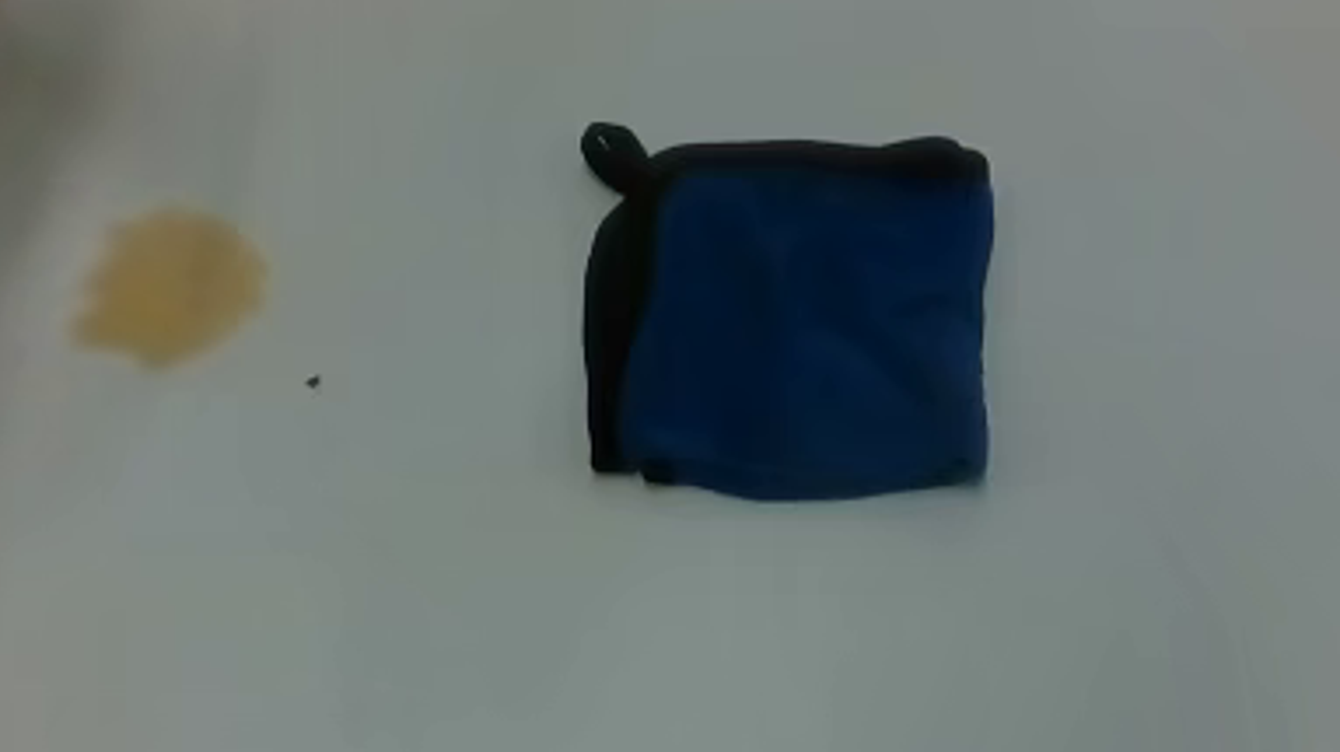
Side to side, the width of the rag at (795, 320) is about 4.2 inches.
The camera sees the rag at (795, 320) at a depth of 22.7 inches.
